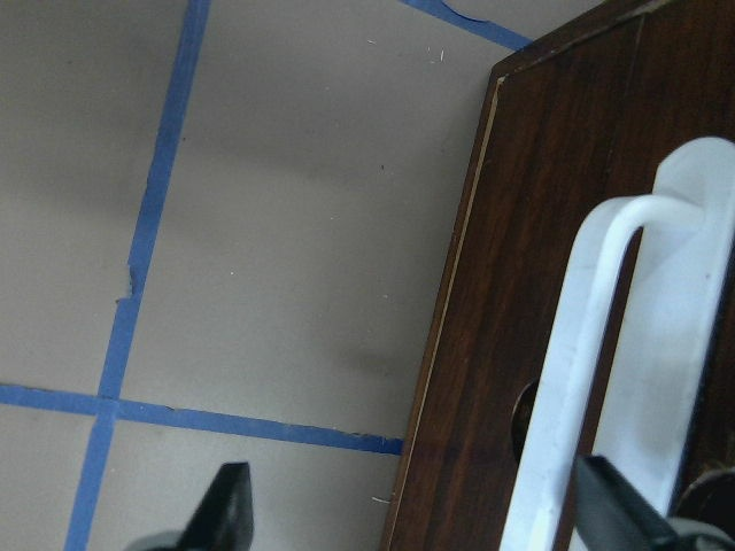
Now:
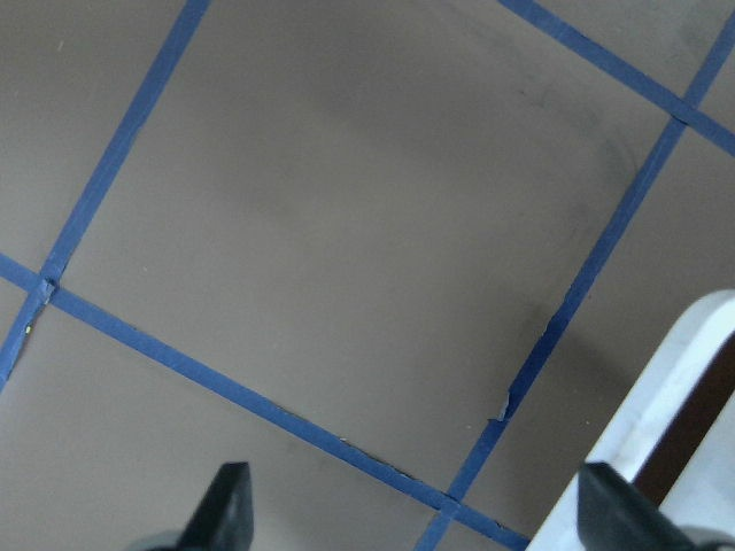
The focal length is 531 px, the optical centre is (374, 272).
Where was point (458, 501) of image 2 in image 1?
[115, 398]
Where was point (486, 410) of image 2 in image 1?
[110, 291]
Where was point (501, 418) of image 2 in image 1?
[129, 295]
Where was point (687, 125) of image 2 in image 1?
out of view
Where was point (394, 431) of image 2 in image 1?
[5, 345]
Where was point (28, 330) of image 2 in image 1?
out of view
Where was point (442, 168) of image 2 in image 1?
out of view
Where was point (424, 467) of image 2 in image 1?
[59, 374]
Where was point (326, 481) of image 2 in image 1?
out of view
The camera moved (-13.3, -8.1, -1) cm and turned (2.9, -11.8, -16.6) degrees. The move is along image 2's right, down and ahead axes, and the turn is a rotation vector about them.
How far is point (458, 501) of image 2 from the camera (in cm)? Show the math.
In image 1: (115, 398)
Lens distortion: small
With the camera's turn undone = (115, 398) rotated by (-2.9, 11.8, 16.6) degrees = (210, 356)
Disparity in x = 210 − 458 = -248 px
Pixels from centre = 210 − 374 = -164 px
Depth = (focal length × move right − pixels from centre × move ahead) ÷ disparity = (531 × (-13.3) − (-164) × (-1)) ÷ (-248) = (-7062.3 − 164) ÷ (-248) = -7226.3 ÷ (-248) = 29.1 cm
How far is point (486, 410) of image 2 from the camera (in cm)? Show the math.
In image 1: (110, 291)
Lens distortion: small
With the camera's turn undone = (110, 291) rotated by (-2.9, 11.8, 16.6) degrees = (235, 260)
Disparity in x = 235 − 486 = -251 px
Pixels from centre = 235 − 374 = -139 px
Depth = (focal length × move right − pixels from centre × move ahead) ÷ disparity = (531 × (-13.3) − (-139) × (-1)) ÷ (-251) = (-7062.3 − 139) ÷ (-251) = -7201.3 ÷ (-251) = 28.7 cm
